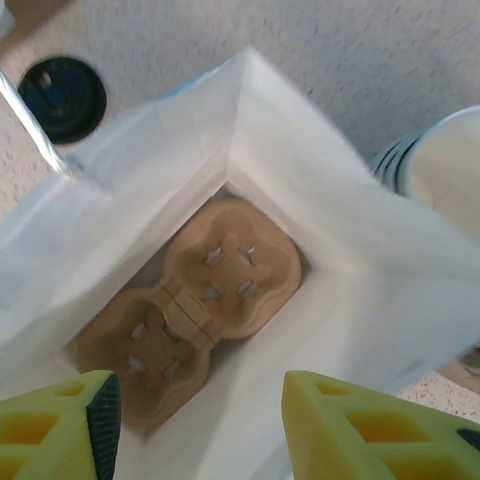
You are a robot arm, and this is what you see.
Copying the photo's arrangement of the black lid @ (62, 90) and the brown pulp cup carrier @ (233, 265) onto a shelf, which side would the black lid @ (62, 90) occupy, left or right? left
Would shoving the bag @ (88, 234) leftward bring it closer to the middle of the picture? no
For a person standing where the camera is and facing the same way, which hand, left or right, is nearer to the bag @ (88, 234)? left
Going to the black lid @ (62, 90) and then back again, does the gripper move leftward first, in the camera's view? yes
